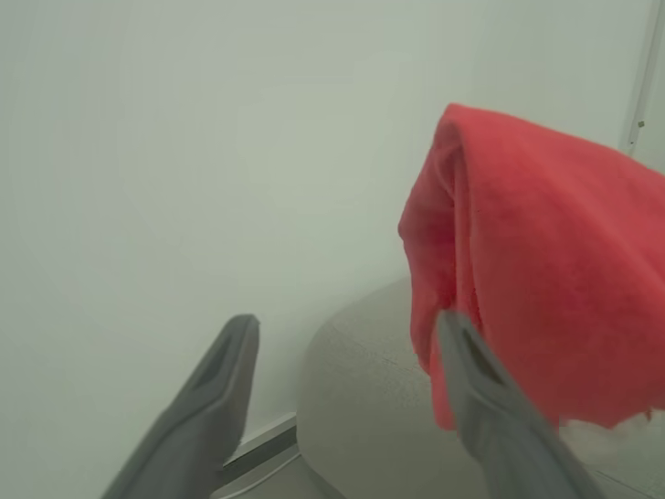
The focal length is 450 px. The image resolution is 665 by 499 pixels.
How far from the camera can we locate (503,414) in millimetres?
72

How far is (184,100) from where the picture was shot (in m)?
0.54

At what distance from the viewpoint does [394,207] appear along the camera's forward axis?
85.3 cm

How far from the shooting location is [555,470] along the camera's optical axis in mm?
62

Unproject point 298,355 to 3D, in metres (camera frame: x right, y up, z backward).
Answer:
(-0.059, -0.188, -0.790)

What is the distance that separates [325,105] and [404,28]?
19.3cm

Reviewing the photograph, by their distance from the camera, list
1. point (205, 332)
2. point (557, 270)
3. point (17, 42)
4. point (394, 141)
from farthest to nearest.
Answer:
point (394, 141)
point (205, 332)
point (17, 42)
point (557, 270)

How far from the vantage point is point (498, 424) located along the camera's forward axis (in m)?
0.07

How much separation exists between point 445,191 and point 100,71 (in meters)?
0.45

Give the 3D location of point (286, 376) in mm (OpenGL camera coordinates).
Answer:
(-80, -225, -779)

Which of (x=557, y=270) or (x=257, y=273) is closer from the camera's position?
(x=557, y=270)

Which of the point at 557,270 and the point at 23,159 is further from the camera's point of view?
the point at 23,159

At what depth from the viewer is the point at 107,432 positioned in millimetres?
582

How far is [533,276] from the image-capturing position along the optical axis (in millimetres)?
122

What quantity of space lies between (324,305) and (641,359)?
27.69 inches

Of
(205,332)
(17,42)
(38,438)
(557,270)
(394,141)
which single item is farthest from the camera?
(394,141)

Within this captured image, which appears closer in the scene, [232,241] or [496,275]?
[496,275]

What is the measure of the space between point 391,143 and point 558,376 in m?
0.71

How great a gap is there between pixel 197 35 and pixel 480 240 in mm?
501

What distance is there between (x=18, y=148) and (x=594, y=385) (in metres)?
0.51

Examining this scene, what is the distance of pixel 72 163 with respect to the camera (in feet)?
1.57

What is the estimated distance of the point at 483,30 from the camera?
2.828 ft

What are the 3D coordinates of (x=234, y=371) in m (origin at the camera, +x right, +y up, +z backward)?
(-0.019, -0.024, -0.086)
